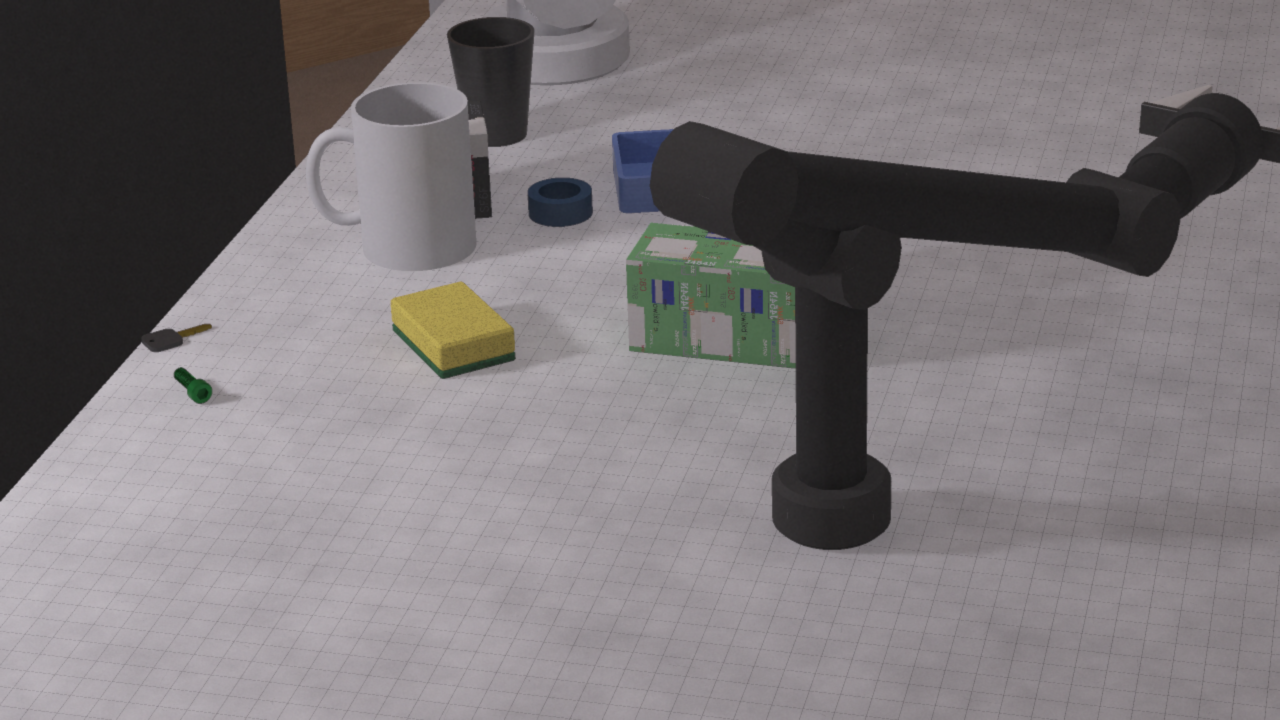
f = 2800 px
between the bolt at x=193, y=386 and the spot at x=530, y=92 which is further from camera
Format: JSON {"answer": "spot at x=530, y=92"}
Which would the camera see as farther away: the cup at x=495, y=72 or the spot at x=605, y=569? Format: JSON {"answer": "cup at x=495, y=72"}
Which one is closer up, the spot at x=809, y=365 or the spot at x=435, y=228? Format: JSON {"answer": "spot at x=809, y=365"}
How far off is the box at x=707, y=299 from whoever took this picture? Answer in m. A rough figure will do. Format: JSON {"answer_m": 1.9}
